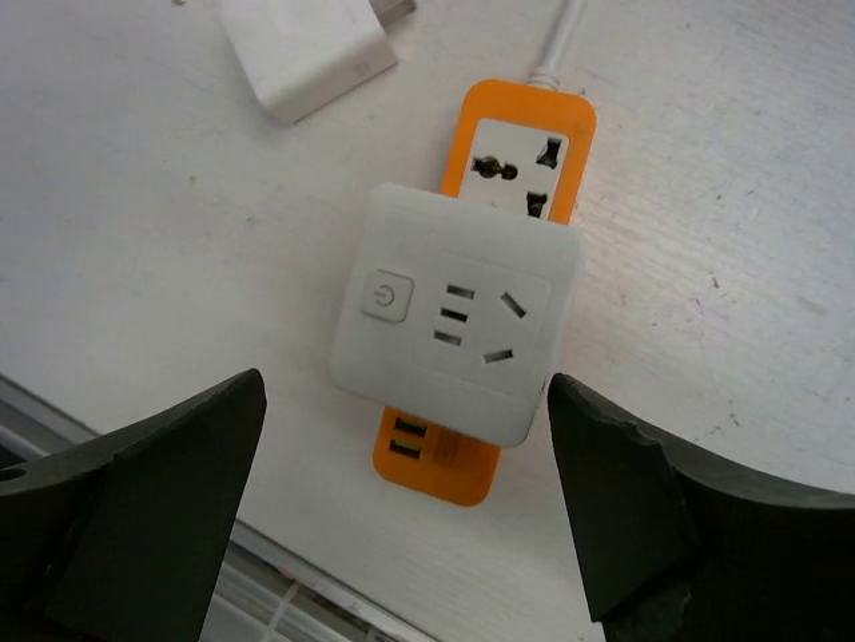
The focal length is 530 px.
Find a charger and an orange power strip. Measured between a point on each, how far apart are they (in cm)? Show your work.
Charger: pixel (303, 52), depth: about 19.9 cm
Orange power strip: pixel (420, 455), depth: about 20.7 cm
Gap across the image: about 16.2 cm
Depth gap = 20.7 - 19.9 = 0.8 cm
Straight-line distance = sqrt(gap across the image^2 + depth gap^2) = sqrt(16.2^2 + 0.8^2) = 16.2 cm
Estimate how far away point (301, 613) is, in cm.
26.3
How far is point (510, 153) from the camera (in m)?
0.190
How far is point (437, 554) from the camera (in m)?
0.243
